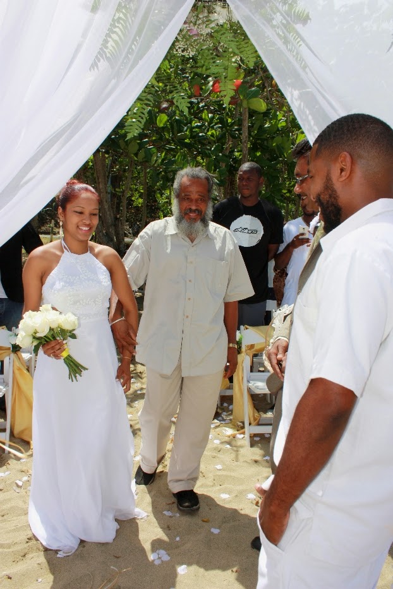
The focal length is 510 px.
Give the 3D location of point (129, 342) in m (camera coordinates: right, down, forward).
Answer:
(-0.46, 0.33, 3.46)

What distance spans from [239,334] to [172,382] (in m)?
1.49

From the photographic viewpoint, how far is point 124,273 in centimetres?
343

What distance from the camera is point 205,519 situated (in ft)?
11.3

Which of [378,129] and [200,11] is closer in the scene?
[378,129]

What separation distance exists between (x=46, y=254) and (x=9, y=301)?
2366mm

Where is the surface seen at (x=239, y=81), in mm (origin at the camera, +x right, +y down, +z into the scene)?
(292, -1464, 3465)

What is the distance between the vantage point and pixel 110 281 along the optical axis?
3359 millimetres

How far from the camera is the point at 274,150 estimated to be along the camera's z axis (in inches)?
267

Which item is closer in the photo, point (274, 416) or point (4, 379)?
point (274, 416)

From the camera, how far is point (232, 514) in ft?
11.6

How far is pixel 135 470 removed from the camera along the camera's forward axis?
4.11m

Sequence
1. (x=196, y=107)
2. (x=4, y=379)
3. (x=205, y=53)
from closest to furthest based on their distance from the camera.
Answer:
(x=205, y=53) → (x=4, y=379) → (x=196, y=107)

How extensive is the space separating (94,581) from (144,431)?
111 cm

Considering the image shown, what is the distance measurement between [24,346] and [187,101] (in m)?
1.76

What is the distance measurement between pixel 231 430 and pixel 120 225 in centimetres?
618

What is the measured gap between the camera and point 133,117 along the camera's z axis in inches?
114

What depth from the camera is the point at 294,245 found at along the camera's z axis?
5.10 m

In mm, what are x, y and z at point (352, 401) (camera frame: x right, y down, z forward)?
(395, 269, 1275)

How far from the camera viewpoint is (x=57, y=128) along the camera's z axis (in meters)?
1.92

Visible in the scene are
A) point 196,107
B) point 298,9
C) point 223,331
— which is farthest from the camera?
point 196,107

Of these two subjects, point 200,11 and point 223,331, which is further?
point 223,331

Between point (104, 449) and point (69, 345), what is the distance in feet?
2.26
